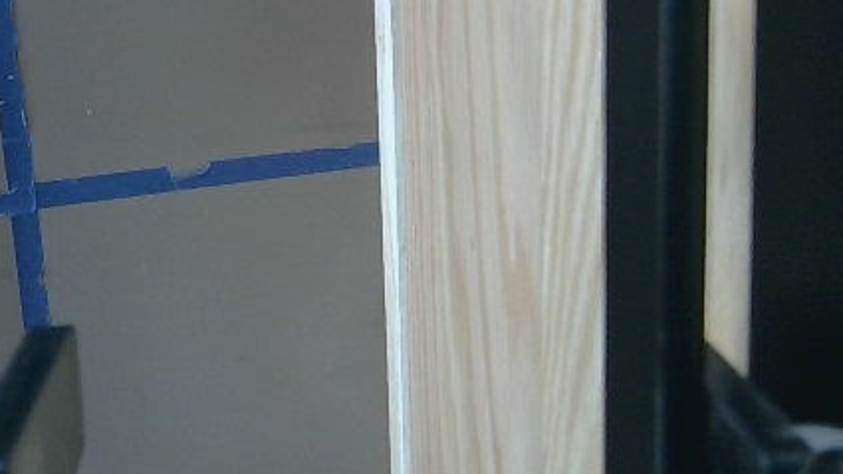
(1) Along the hand's own axes, what displacement gets it to the handle at <653, 252>? (in millimeters) Leave out the unit. Count right and down and forward as positive.
Solution: +38, -29, -30
